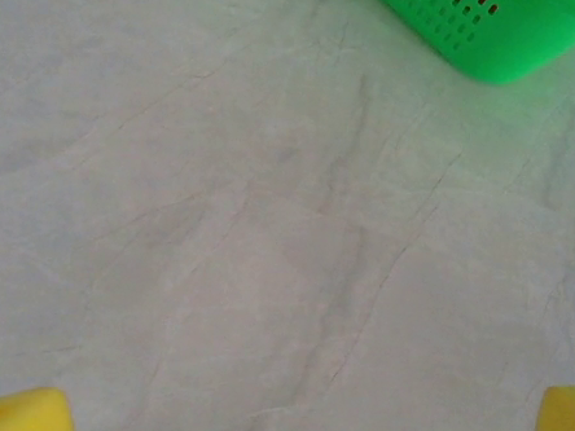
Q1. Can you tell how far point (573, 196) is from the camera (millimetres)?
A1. 295 millimetres

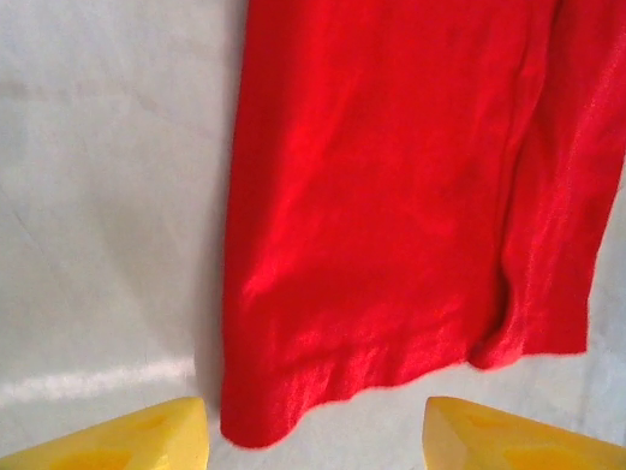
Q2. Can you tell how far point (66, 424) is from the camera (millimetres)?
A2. 116 millimetres

